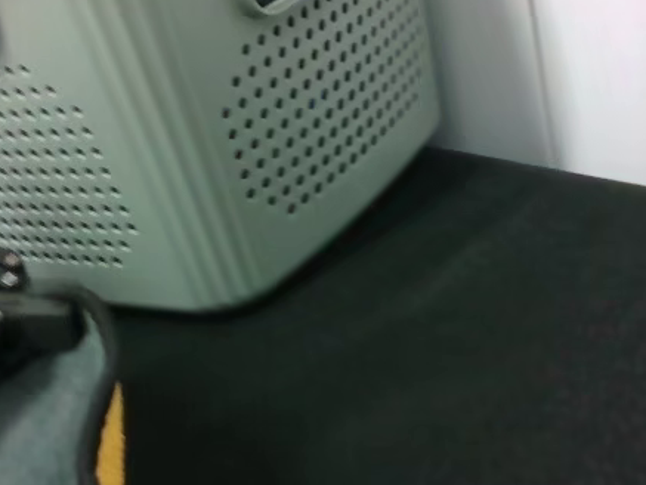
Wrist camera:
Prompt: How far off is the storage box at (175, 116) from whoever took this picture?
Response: About 0.372 meters from the camera.

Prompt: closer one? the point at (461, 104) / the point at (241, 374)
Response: The point at (241, 374), I think.

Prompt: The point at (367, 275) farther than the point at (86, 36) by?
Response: About 0.081 meters.

